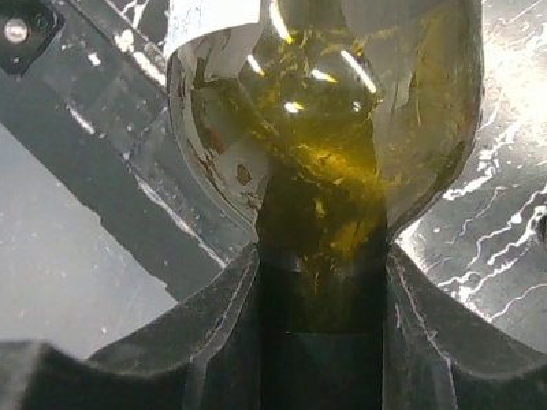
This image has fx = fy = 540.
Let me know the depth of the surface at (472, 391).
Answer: 0.055 metres
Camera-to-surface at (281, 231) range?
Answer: 0.117 metres
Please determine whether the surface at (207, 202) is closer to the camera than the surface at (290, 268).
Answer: No
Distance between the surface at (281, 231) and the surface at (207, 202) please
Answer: 0.342 metres
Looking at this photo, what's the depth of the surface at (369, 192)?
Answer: 0.109 metres
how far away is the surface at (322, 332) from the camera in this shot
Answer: 0.117 metres
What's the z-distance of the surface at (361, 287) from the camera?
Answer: 0.118 metres
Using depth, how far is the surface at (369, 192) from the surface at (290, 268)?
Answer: 0.025 metres
